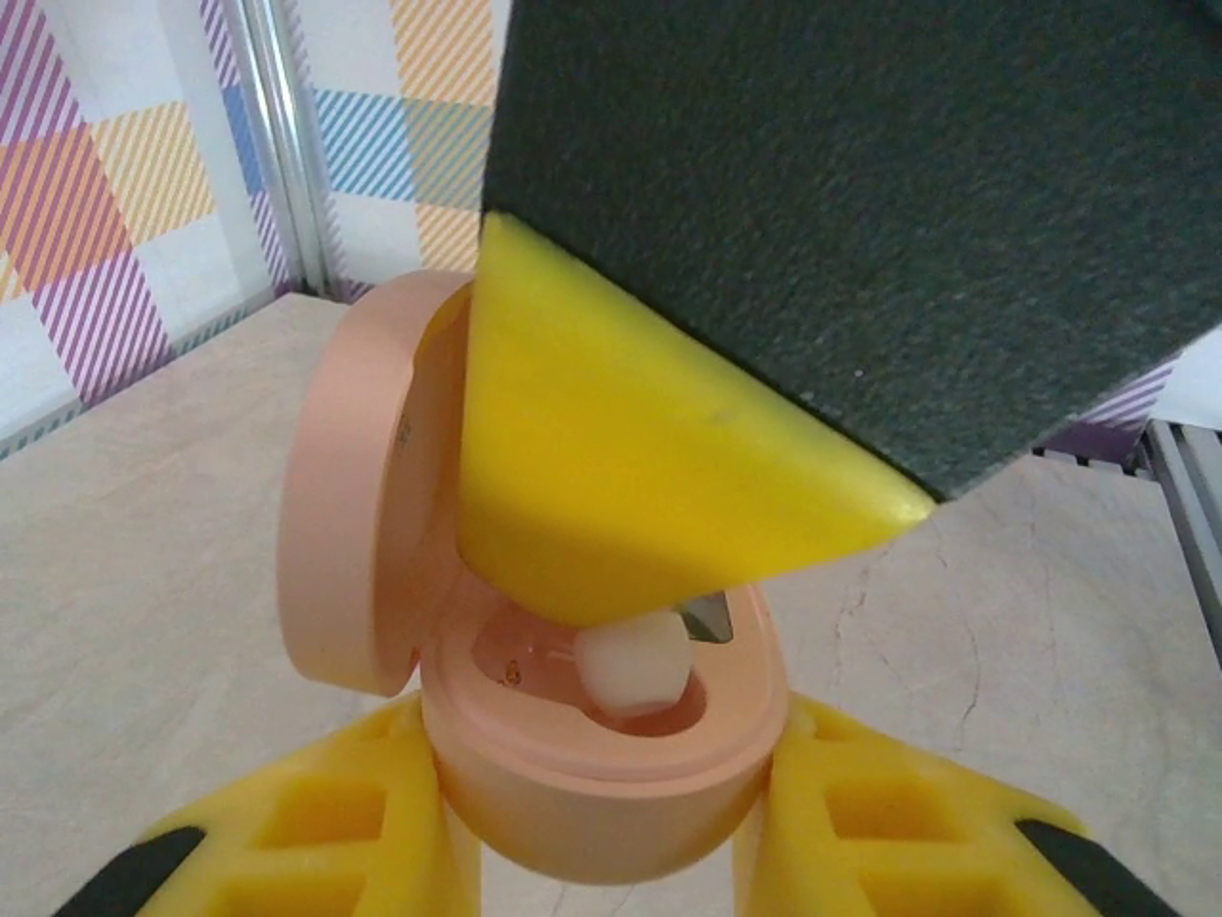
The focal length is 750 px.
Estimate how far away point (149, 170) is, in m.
0.568
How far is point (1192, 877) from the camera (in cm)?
28.9
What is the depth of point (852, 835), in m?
0.067
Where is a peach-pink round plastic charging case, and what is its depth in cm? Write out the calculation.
Pixel: (587, 797)
Endpoints: (310, 394), (723, 840)
Apparent size = sqrt((723 - 310)^2 + (840 - 394)^2) = 608 px
Actual size: about 5.5 cm
Depth = focal length * actual size / apparent size = 750 * 5.5 / 608 = 6.8 cm
